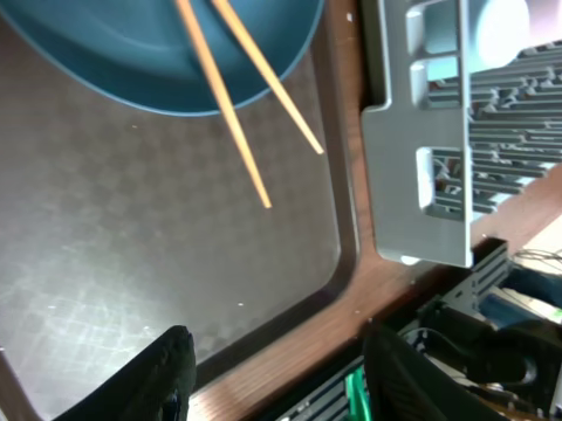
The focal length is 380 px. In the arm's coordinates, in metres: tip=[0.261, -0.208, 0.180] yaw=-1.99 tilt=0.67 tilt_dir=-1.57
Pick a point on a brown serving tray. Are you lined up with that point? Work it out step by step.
Brown serving tray: pixel (91, 235)
Where the gripper would land if it went straight down: (103, 215)
Error right in the picture ≈ -0.009 m
Error up in the picture ≈ -0.013 m
Picture right, in the arm's axes = (cos(yaw), sin(yaw)) = (cos(-1.99), sin(-1.99)) = (-0.407, -0.913)
Picture up, in the arm's axes = (-sin(yaw), cos(yaw)) = (0.913, -0.407)
Move = error right · picture right + error up · picture up = -0.009 · (-0.407, -0.913) + (-0.013) · (0.913, -0.407) = (-0.008, 0.014) m
Goal = tip + move = (0.261, -0.208) + (-0.008, 0.014) = (0.253, -0.194) m
Length of the move = √((-0.008)² + 0.014²) = 0.016 m
Lined up (within 0.02 m)? 0.016 < 0.02, so yes
